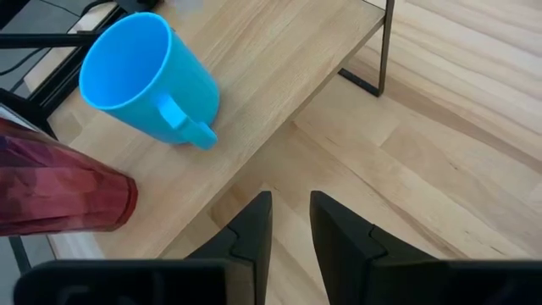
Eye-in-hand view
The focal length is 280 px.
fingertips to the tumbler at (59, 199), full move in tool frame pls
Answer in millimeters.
172 mm to the left, 50 mm down and 86 mm forward.
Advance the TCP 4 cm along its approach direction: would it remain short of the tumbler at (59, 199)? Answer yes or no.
Yes.
